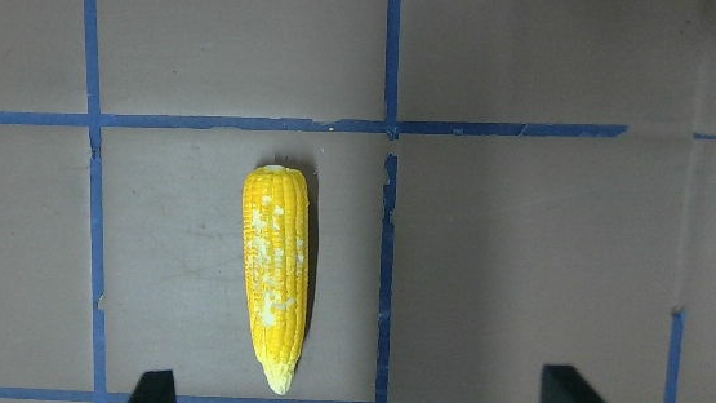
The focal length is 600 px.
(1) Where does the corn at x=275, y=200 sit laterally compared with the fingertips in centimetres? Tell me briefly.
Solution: From here, 4.1 centimetres left.
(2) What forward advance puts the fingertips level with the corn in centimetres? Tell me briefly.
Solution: 33.3 centimetres in the pointing direction.
